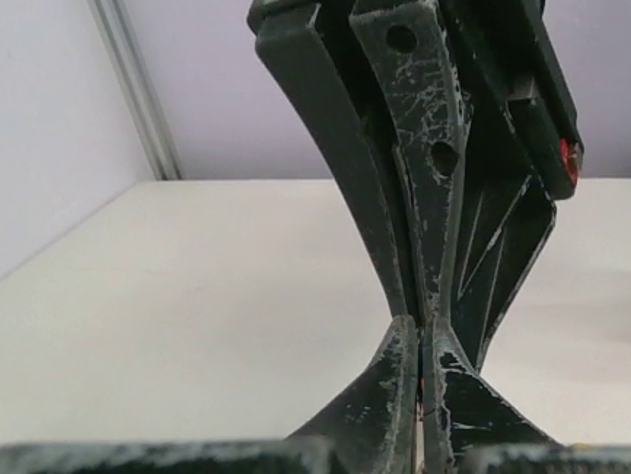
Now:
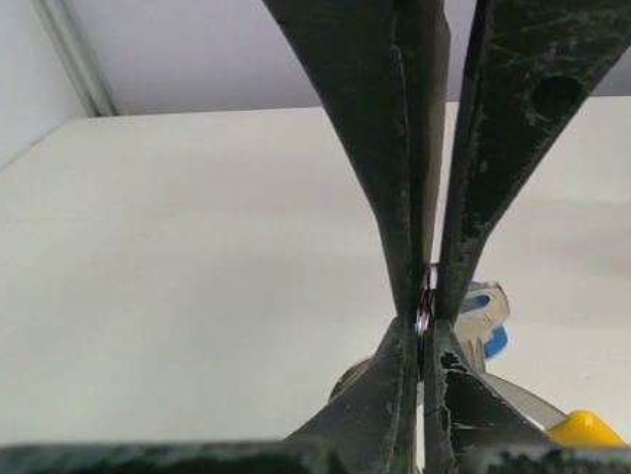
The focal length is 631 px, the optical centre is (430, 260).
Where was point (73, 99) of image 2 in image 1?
[144, 164]
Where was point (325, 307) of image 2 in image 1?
[356, 358]
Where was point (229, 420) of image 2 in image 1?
hidden
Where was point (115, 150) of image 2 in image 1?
[178, 210]
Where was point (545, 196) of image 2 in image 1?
[561, 267]
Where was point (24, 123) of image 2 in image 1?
[100, 182]
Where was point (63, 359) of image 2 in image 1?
[123, 392]
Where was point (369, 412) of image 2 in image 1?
on the gripper
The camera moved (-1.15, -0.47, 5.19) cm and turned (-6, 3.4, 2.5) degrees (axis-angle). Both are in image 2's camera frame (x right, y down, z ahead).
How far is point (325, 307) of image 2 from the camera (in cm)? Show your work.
Same point in image 1: (356, 358)
Lens distortion: small
Corrected for the turn = (356, 358) rotated by (6, -3.4, -2.5) degrees = (322, 296)
Parallax in y = 296 - 307 = -11 px
Pixels from centre = 296 - 260 = 36 px
Depth = (focal length * move down - pixels from centre * move ahead) / parallax = (631 * (-0.47) - 36 * 5.19) / (-11) = (-296.57 - 186.84) / (-11) = -483.41 / (-11) = 43.9 cm
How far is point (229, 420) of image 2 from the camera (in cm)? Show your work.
Same point in image 1: hidden, so can't triangulate
Depth by eye: about 37.6 cm
